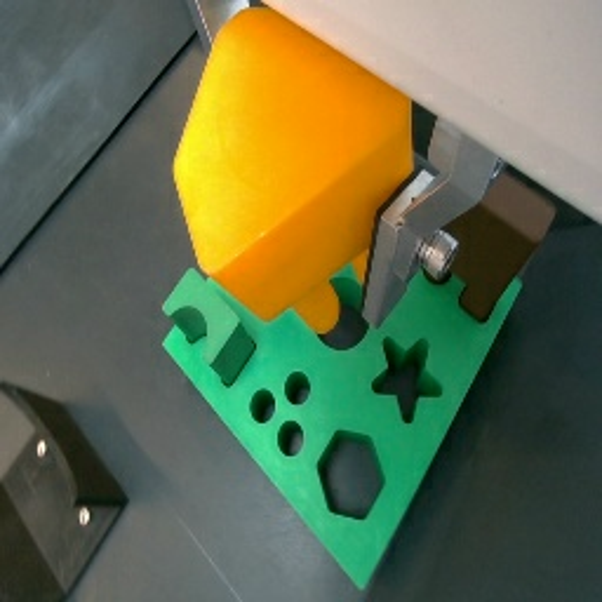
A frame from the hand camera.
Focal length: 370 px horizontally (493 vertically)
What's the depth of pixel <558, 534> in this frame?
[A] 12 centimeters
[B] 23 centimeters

B

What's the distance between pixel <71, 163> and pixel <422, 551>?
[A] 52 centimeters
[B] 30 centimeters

A

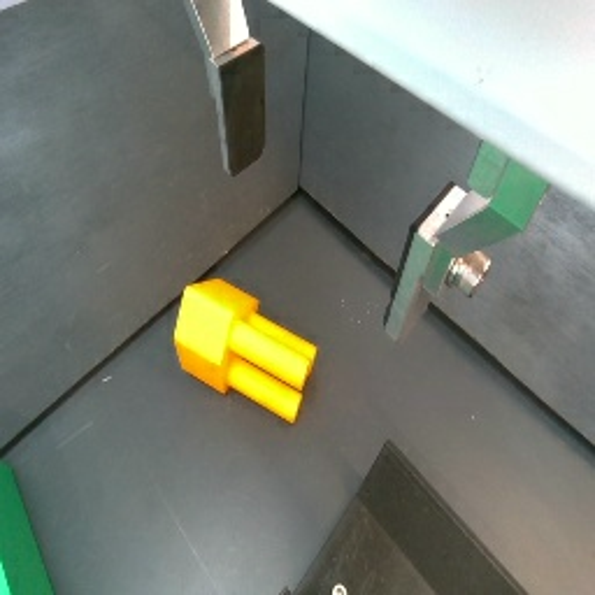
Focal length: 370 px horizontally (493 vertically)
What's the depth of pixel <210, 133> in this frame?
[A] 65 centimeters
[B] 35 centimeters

B

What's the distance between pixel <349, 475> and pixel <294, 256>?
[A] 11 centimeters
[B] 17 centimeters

B

